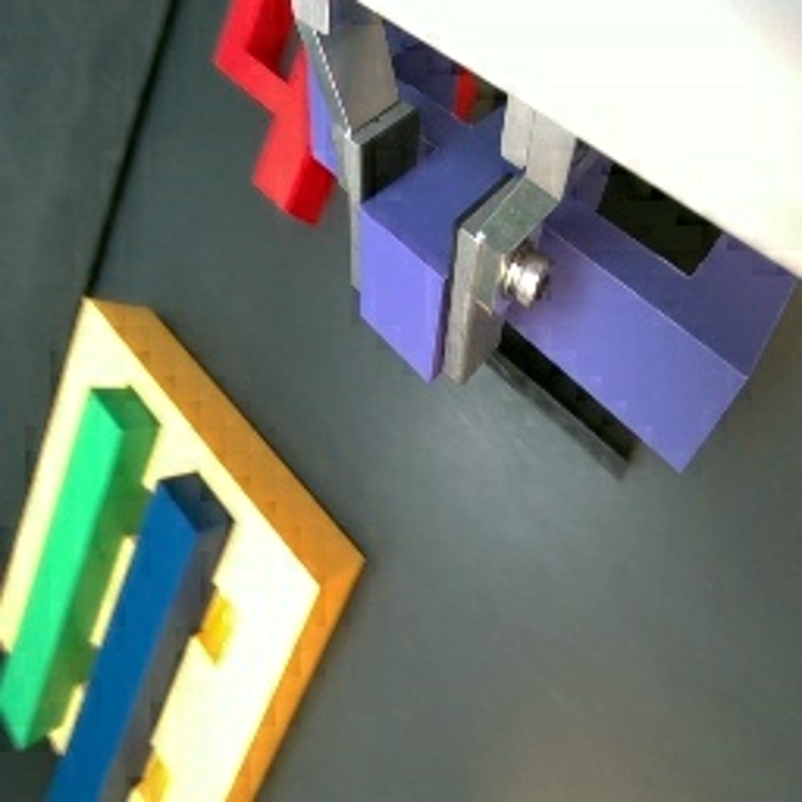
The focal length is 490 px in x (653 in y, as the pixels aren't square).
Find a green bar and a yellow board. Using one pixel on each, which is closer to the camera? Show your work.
Green bar: pixel (101, 499), depth ≈ 29.6 cm
Yellow board: pixel (286, 578), depth ≈ 26.8 cm
Compare the depths: 26.8 < 29.6
Closer to the camera: yellow board
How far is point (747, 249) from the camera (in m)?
0.147
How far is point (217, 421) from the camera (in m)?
0.321
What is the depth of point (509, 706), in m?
0.270
